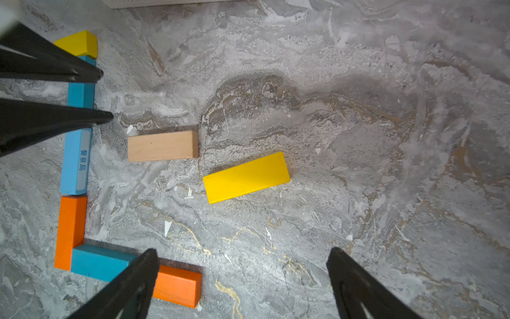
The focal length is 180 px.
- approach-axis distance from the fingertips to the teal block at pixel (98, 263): 8.2 centimeters
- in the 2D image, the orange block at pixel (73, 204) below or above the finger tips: Above
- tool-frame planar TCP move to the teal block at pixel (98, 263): Left 18.7 centimeters / down 12.5 centimeters
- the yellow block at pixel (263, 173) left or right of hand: Right
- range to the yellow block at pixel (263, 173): 18.6 centimeters
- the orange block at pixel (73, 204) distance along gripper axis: 12.4 centimeters
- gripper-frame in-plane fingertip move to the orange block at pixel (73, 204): Left 23.3 centimeters / down 7.2 centimeters
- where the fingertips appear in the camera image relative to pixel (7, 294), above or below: Above
